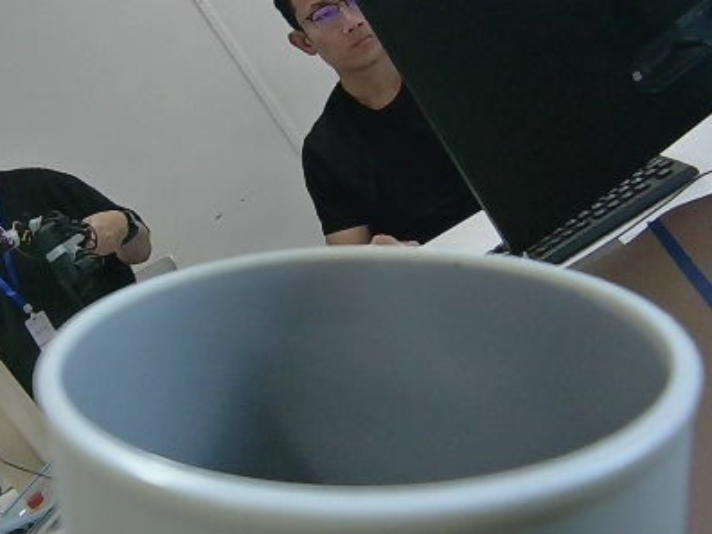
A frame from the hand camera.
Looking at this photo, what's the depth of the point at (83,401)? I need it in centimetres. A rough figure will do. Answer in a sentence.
The range from the camera to the point at (83,401) is 11 cm.

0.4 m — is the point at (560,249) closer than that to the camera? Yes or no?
No.

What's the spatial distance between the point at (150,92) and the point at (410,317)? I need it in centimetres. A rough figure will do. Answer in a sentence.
A straight line from the point at (150,92) to the point at (410,317) would be 265 cm long.

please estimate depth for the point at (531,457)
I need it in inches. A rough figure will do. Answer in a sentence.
The estimated depth of the point at (531,457) from the camera is 5 in.

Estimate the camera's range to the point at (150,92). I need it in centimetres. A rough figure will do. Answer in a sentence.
The point at (150,92) appears at a camera distance of 264 cm.

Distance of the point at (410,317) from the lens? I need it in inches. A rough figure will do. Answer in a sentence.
Relative to the camera, the point at (410,317) sits at a depth of 6 in.

